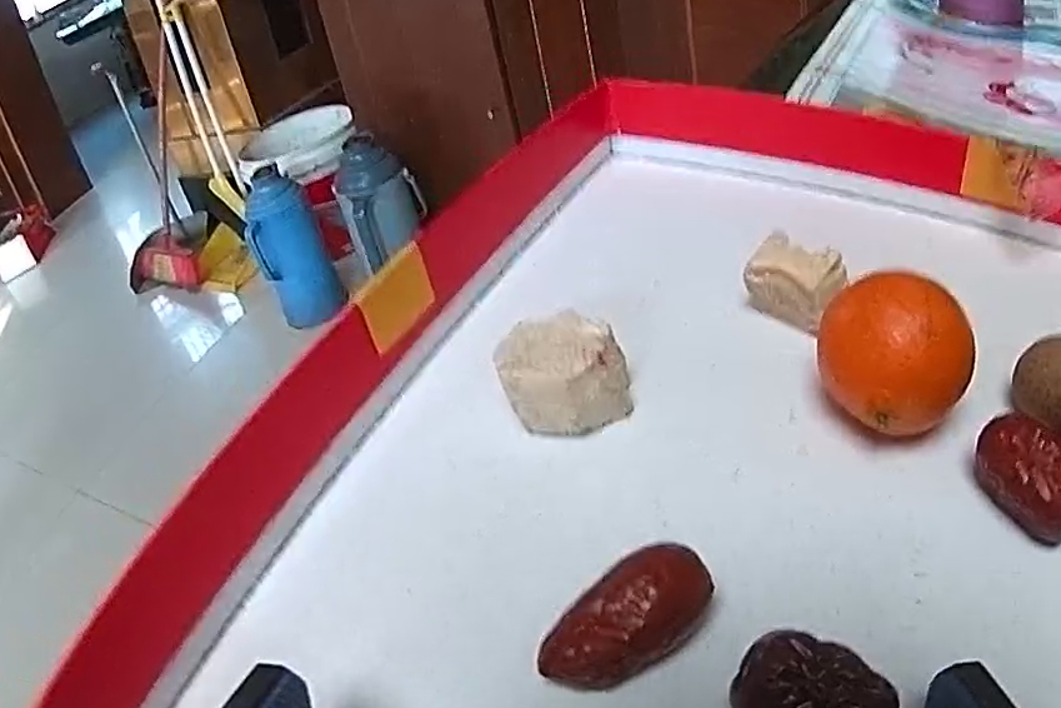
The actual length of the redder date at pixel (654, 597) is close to 3.1 centimetres.
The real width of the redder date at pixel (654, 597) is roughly 1.7 centimetres.
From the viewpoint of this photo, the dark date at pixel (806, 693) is 11.0 centimetres away.
